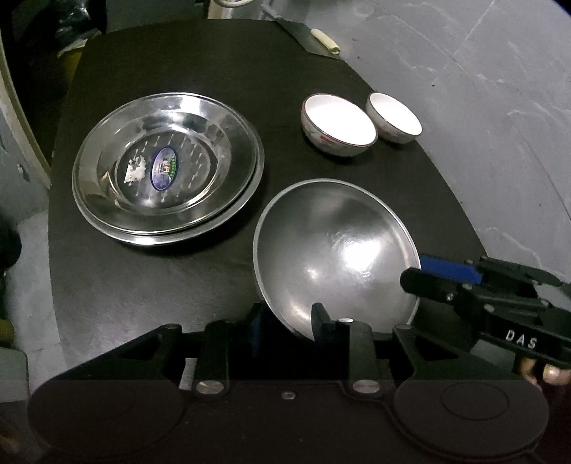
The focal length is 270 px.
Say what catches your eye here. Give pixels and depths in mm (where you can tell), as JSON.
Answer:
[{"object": "steel bowl", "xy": [339, 250], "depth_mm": 194}, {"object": "black table", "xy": [142, 285], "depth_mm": 175}, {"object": "grey wall", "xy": [500, 107]}, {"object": "pale handle", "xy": [326, 41], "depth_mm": 422}]

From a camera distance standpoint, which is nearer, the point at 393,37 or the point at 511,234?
the point at 511,234

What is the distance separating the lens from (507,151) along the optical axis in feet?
0.805

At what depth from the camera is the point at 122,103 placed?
0.238 meters

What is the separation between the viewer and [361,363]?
0.224ft

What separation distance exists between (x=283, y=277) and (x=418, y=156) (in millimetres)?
306

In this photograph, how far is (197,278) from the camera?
0.190 meters

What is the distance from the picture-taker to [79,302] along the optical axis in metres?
0.153

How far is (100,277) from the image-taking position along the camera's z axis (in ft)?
0.544

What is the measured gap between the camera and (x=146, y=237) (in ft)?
0.532

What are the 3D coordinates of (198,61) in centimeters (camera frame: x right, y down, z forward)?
(-13.3, -26.9, 30.6)

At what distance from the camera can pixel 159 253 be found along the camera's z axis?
0.189 meters

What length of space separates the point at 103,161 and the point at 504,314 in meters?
0.315

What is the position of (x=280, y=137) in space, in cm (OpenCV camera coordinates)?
(-0.9, -11.8, 27.6)

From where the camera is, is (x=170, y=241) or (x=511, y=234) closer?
(x=170, y=241)

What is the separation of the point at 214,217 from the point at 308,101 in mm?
175

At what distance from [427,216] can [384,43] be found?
1.039 feet

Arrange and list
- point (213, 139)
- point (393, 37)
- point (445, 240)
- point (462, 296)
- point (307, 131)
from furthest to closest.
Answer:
point (393, 37) → point (445, 240) → point (307, 131) → point (213, 139) → point (462, 296)
